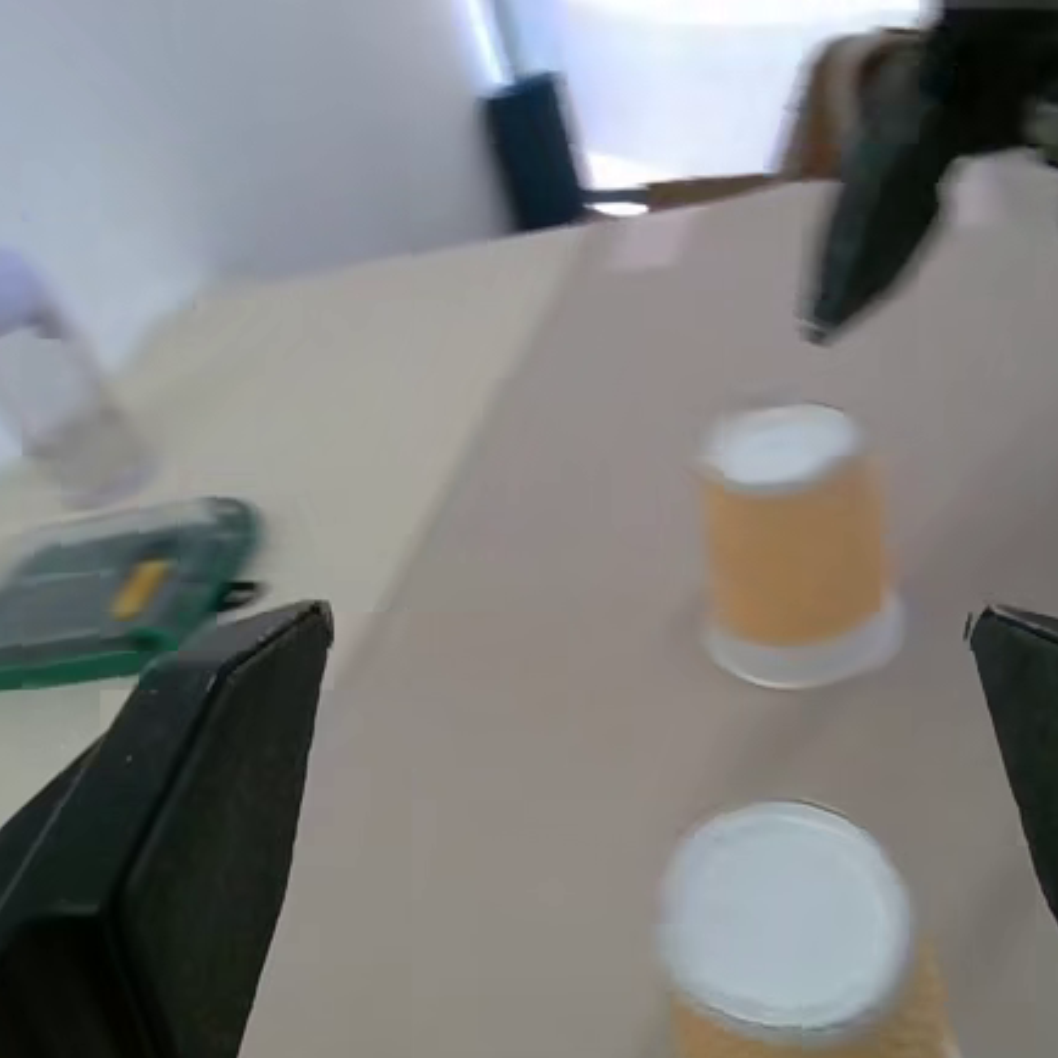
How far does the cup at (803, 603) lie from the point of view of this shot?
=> 333 mm.
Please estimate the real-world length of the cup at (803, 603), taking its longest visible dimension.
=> 103 mm.
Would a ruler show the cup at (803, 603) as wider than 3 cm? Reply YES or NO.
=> YES.
